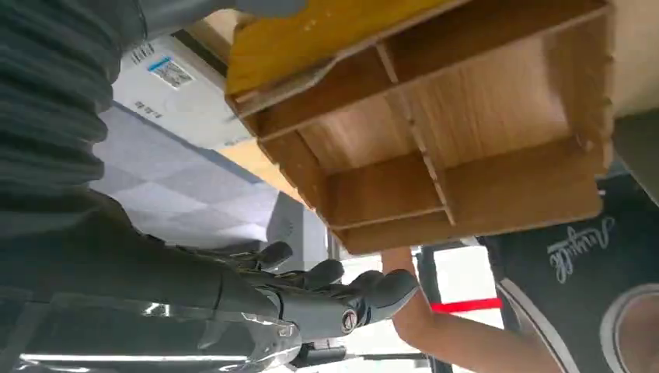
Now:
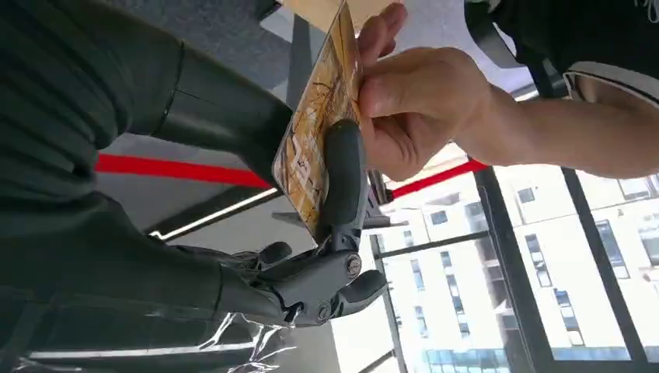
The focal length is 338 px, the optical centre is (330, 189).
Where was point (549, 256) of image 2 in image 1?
out of view
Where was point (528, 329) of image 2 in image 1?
out of view
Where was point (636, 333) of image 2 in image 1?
out of view
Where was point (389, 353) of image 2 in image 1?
out of view
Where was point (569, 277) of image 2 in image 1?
out of view
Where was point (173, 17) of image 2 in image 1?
hidden
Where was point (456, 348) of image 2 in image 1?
out of view
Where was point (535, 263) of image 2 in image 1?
out of view
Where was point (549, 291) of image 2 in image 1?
out of view
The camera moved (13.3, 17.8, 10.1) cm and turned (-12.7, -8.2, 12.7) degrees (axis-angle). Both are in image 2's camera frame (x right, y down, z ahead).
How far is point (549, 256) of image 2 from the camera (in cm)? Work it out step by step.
Same point in image 1: out of view, so can't triangulate
Estimated depth ~ 271.9 cm
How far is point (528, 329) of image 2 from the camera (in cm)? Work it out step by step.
Same point in image 1: out of view, so can't triangulate
Estimated depth ~ 269.5 cm
